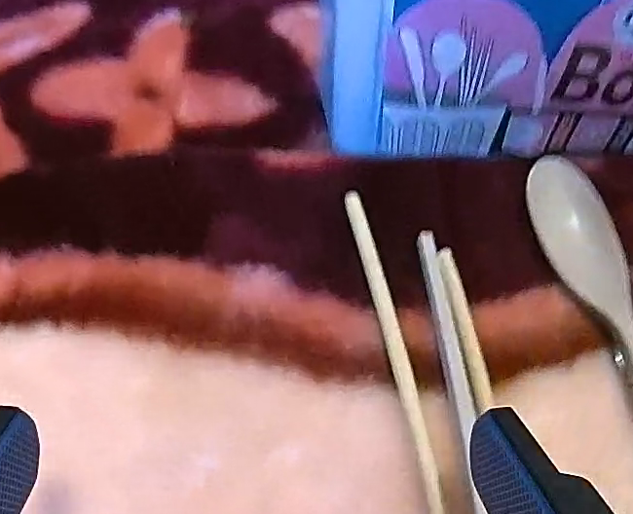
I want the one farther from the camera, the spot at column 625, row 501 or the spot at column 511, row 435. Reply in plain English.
The spot at column 625, row 501, by depth.
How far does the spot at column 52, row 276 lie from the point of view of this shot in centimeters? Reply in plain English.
Looks like 17.3 centimetres.
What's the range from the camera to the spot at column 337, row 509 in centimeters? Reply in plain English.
Depth: 13.6 centimetres.
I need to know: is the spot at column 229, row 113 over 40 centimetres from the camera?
no
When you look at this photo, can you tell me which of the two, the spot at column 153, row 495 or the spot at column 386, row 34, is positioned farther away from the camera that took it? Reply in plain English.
The more distant is the spot at column 386, row 34.
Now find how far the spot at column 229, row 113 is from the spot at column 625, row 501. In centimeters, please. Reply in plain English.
About 20.0 centimetres.
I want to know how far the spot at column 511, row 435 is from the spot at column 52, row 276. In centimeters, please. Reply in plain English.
Looks like 13.9 centimetres.
